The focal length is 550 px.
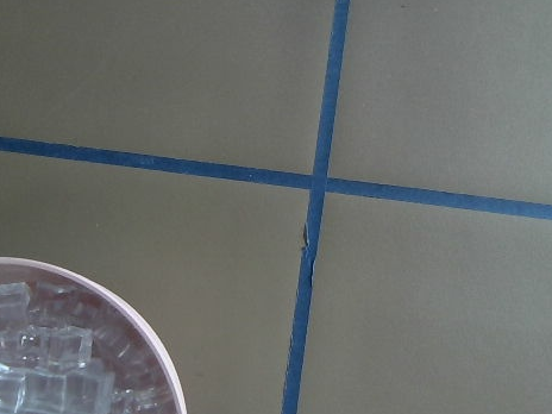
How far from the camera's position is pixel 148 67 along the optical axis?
390 millimetres

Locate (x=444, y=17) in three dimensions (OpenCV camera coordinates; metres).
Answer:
(0.118, -0.134, 0.385)

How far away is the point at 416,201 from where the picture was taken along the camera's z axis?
1.243 ft

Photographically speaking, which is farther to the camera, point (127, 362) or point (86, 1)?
point (86, 1)

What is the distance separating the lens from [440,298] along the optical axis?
0.374 meters

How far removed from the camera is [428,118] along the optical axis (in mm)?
381

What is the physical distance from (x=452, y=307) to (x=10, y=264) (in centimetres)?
27.6

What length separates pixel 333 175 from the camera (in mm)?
382

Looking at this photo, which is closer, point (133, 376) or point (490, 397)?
point (133, 376)

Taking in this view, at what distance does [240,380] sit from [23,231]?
18.4cm

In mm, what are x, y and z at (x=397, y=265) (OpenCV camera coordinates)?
(83, 40, 377)

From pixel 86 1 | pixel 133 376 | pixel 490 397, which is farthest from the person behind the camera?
pixel 86 1

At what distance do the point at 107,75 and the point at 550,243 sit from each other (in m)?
0.329

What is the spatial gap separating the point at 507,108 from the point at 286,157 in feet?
0.515

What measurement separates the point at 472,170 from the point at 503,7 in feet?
0.387

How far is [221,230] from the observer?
38.2cm

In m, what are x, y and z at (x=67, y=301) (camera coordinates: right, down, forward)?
(-0.126, 0.057, 0.333)

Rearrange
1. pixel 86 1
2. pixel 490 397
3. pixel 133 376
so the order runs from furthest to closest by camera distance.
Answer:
1. pixel 86 1
2. pixel 490 397
3. pixel 133 376

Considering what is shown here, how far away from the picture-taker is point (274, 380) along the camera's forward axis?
374mm

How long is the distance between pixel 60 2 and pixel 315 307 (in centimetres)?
28.4

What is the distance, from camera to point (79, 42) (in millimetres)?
393

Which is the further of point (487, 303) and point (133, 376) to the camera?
point (487, 303)

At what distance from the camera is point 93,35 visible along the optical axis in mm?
393
